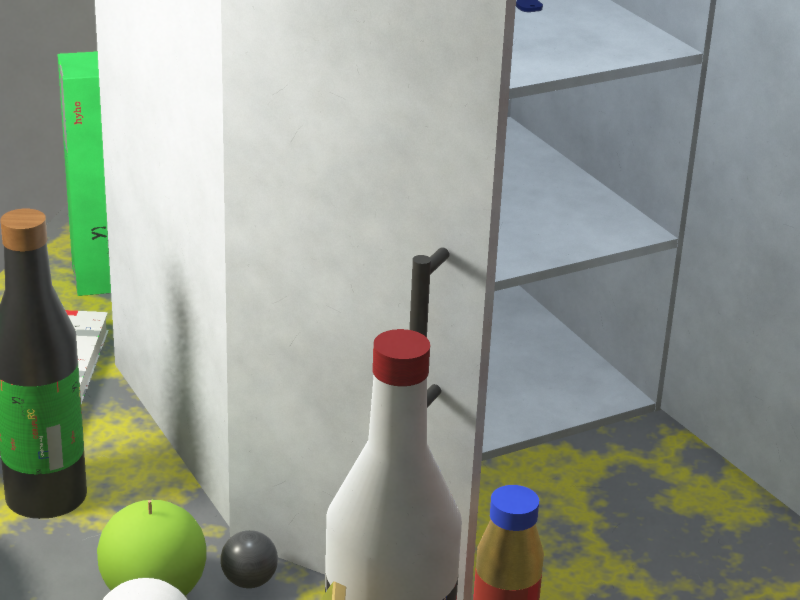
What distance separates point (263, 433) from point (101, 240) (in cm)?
40.3

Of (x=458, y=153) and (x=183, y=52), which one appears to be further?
(x=183, y=52)

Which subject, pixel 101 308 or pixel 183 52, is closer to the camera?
pixel 183 52

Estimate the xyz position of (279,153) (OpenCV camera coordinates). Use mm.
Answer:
(-74, -90, 1047)

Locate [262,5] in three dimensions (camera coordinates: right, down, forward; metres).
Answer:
(-0.081, -0.174, 1.004)

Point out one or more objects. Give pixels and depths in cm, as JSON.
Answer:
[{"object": "key", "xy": [529, 5], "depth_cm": 129.7}]

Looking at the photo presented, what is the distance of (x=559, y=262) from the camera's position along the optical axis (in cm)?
127.0

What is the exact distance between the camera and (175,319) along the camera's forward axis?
1249 mm

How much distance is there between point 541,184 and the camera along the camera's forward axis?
54.48 inches

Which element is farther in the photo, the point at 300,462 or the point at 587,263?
the point at 587,263

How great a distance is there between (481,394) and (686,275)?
31.8cm

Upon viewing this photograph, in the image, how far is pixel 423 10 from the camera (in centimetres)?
95.5

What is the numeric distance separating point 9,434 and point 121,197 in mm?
210

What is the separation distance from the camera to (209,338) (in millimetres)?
1189

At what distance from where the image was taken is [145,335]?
4.350ft

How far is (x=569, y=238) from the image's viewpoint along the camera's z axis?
51.34 inches

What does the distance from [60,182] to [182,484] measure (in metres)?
1.854

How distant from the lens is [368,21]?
975 mm
